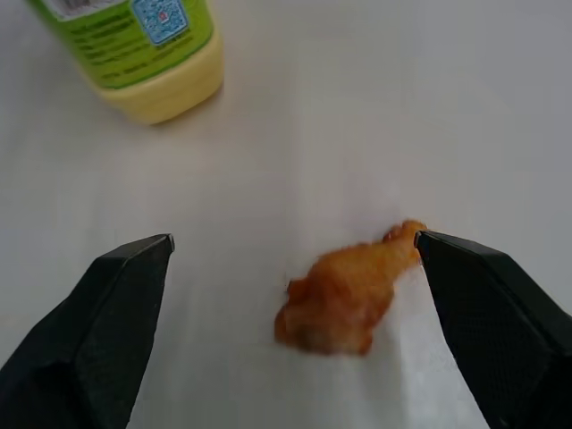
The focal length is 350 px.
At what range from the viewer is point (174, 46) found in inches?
5.90

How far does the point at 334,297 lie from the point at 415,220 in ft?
0.175

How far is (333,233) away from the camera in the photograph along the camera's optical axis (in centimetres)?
15.6

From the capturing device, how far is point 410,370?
134 millimetres

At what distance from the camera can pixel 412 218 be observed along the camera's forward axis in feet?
0.500

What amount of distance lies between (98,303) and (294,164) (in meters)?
0.124

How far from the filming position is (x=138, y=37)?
14.0 cm

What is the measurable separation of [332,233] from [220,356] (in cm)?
6.9

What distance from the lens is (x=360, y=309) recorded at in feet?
0.408

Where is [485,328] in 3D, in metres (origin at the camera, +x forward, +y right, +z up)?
(0.069, 0.041, -0.023)

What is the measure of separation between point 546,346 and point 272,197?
124mm

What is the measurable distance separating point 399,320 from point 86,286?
117 mm

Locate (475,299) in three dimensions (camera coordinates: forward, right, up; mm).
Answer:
(73, 40, -18)

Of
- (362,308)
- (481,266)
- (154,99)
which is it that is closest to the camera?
(481,266)

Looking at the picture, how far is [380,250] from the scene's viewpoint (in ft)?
0.453

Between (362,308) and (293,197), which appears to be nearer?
(362,308)

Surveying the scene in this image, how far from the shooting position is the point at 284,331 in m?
0.131

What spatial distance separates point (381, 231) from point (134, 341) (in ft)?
0.362

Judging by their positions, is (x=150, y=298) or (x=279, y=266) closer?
(x=150, y=298)

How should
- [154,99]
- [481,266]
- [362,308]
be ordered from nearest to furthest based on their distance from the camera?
[481,266] → [362,308] → [154,99]

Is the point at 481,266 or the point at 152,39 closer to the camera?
the point at 481,266

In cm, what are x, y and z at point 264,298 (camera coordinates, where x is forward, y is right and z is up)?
(14.9, -0.7, -3.5)

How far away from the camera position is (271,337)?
0.468 feet
